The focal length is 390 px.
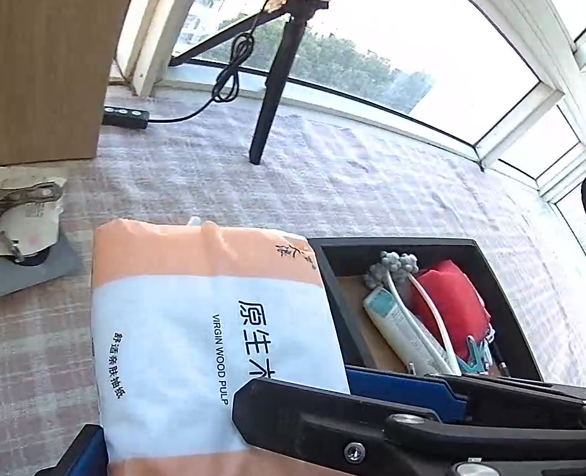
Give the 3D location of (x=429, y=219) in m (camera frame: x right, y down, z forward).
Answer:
(0.203, -0.034, 0.557)

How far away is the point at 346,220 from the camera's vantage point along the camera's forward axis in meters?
0.44

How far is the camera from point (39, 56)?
0.725 ft

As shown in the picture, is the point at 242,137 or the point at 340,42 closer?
the point at 242,137

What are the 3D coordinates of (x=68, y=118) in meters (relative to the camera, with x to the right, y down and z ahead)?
(-0.176, -0.107, 0.271)

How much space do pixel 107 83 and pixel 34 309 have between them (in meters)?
0.18

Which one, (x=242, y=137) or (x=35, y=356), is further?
(x=242, y=137)

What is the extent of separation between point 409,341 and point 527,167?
1.12m

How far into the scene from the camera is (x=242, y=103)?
0.48 m

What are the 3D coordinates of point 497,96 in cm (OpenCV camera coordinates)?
(48.7, -35.7, 79.7)

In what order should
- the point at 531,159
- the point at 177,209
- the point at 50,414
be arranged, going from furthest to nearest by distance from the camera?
the point at 531,159 → the point at 177,209 → the point at 50,414

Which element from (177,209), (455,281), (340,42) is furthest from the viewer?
(340,42)

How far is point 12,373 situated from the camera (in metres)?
0.17

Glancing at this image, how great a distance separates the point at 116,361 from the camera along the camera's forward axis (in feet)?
0.33

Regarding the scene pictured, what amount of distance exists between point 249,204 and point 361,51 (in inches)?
14.81

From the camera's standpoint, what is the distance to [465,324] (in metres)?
0.37

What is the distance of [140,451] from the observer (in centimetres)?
8.8

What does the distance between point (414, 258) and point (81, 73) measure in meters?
0.34

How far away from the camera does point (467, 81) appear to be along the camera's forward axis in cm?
71.9

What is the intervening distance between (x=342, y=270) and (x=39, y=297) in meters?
0.25

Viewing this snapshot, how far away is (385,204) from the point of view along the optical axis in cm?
50.8

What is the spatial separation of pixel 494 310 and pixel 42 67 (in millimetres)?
547
